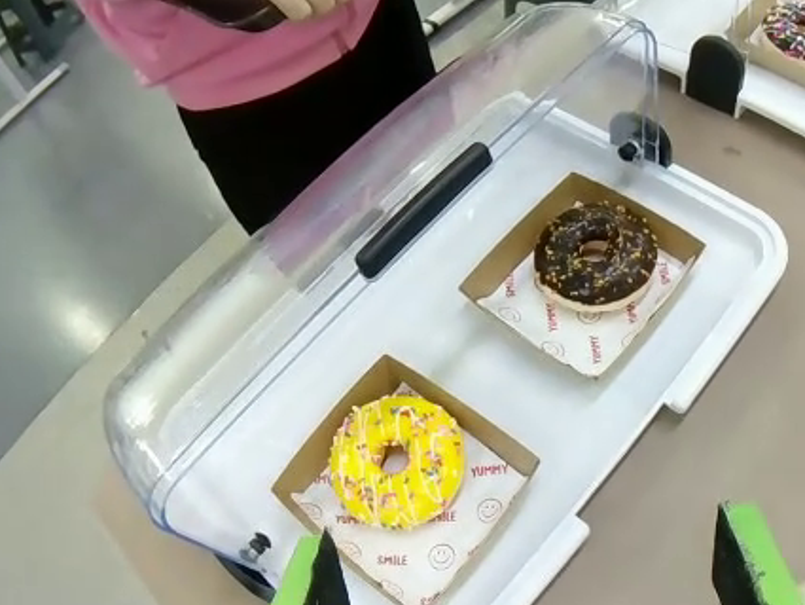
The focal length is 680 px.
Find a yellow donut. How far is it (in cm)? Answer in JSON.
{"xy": [402, 499], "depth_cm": 43.7}
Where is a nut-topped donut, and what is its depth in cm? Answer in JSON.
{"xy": [595, 253], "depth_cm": 53.2}
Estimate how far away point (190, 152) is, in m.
2.039
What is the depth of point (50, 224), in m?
2.001
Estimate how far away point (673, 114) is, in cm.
61.4
